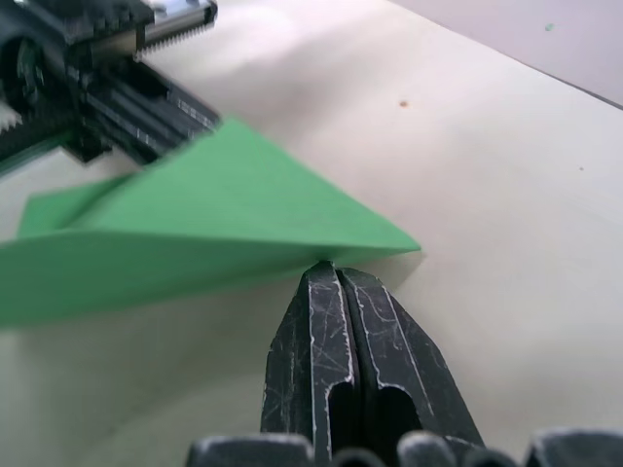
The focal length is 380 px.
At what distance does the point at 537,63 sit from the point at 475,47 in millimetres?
33

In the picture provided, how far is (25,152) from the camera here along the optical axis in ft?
0.393

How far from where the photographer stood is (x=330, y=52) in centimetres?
21.5

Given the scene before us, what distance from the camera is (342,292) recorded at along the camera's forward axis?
7.6cm

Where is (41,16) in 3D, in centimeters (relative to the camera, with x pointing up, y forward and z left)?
(6.5, 11.4, 8.2)

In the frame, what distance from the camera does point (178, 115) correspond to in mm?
131

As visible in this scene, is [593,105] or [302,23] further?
[302,23]

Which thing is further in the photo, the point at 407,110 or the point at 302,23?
the point at 302,23

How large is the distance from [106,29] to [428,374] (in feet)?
0.438

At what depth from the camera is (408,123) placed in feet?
0.574

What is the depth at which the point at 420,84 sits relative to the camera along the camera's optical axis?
0.191m

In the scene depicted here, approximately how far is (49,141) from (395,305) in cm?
12.5

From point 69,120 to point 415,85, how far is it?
15.3 cm

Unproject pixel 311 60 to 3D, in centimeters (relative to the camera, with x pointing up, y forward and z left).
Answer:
(9.5, 21.2, 0.1)

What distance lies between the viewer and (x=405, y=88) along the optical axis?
0.625 feet

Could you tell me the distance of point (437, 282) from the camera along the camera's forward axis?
12.6 cm

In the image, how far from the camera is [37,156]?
0.125m

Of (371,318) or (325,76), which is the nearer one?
(371,318)

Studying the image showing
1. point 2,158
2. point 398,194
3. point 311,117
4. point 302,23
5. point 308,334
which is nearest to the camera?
point 308,334

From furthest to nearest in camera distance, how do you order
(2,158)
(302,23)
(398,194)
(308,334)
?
(302,23) > (398,194) > (2,158) > (308,334)

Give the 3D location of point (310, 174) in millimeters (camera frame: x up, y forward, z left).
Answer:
(19, 128, 1)

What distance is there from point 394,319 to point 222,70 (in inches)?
7.50
